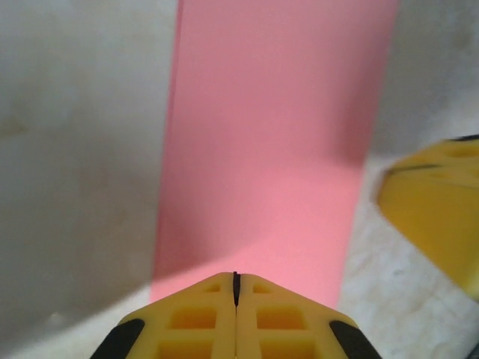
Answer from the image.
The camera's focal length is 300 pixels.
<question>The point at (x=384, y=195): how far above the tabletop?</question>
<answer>34 millimetres</answer>
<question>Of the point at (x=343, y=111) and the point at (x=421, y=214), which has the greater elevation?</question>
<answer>the point at (x=421, y=214)</answer>
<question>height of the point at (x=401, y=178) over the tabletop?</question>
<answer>39 millimetres</answer>
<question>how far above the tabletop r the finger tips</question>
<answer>19 millimetres</answer>
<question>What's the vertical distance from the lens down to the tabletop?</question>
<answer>87 millimetres</answer>
